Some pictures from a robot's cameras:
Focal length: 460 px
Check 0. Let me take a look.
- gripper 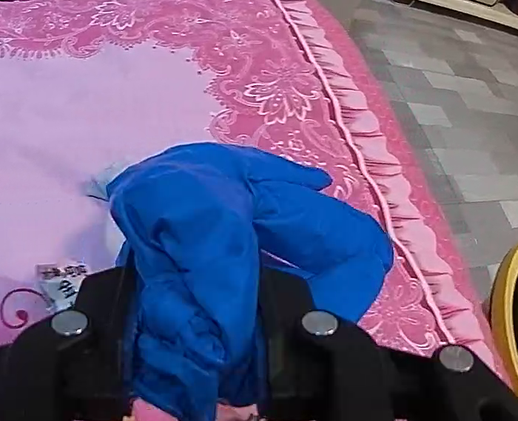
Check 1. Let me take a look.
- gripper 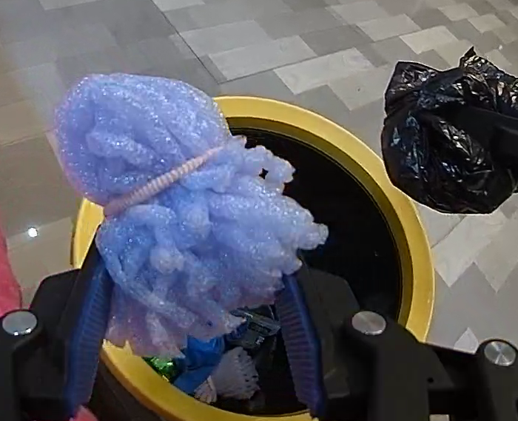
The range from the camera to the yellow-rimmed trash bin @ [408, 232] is thirty-seven centimetres.
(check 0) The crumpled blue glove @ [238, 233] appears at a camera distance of nine centimetres.
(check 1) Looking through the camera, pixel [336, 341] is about eight centimetres away.
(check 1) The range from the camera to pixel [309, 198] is forty-three centimetres.
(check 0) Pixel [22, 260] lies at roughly twenty-seven centimetres from the camera.
